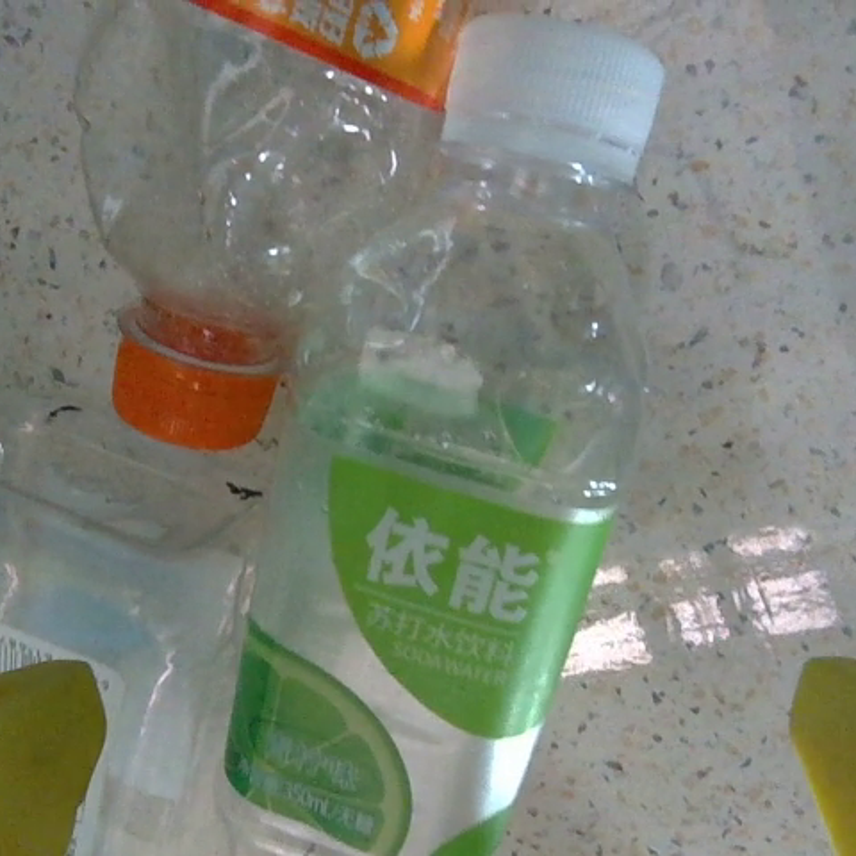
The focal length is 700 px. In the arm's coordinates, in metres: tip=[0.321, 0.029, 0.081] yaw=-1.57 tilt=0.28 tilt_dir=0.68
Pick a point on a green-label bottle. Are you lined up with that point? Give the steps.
Green-label bottle: at (450, 589)
Going straight down, the gripper lands at: (460, 637)
Error right in the picture: about -0.002 m
Error up in the picture: about 0.008 m
Picture right, in the arm's axes = (cos(yaw), sin(yaw)) = (cos(-1.57), sin(-1.57)) = (0.001, -1.000)
Picture up, in the arm's axes = (-sin(yaw), cos(yaw)) = (1.000, 0.001)
Move = error right * picture right + error up * picture up = -0.002 * (0.001, -1.000) + 0.008 * (1.000, 0.001) = (0.008, 0.002) m
Goal = tip + move = (0.321, 0.029) + (0.008, 0.002) = (0.329, 0.031) m
Length of the move = sqrt(0.008^2 + 0.002^2) = 0.008 m
Lined up (within 0.02 m)? 0.008 < 0.02, so yes
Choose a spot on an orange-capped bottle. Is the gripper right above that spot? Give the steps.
Orange-capped bottle: at (246, 161)
Going straight down, the gripper lands at: (460, 637)
Error right in the picture: about -0.031 m
Error up in the picture: about 0.070 m
Picture right, in the arm's axes = (cos(yaw), sin(yaw)) = (cos(-1.57), sin(-1.57)) = (0.001, -1.000)
Picture up, in the arm's axes = (-sin(yaw), cos(yaw)) = (1.000, 0.001)
Move = error right * picture right + error up * picture up = -0.031 * (0.001, -1.000) + 0.070 * (1.000, 0.001) = (0.070, 0.031) m
Goal = tip + move = (0.321, 0.029) + (0.070, 0.031) = (0.391, 0.060) m
Length of the move = sqrt(0.070^2 + 0.031^2) = 0.077 m
Lined up (within 0.02 m)? 0.077 >= 0.02, so no
